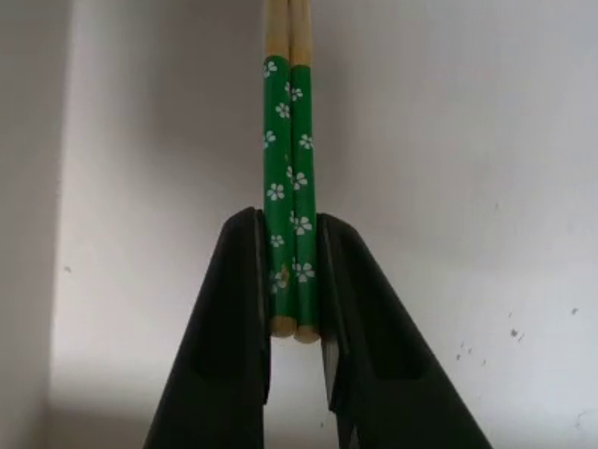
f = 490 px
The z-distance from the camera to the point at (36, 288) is 20.5 cm.
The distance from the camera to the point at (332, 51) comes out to 22.1 cm.
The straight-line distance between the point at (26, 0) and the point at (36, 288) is 11.6 cm.
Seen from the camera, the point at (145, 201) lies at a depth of 22.9 cm.
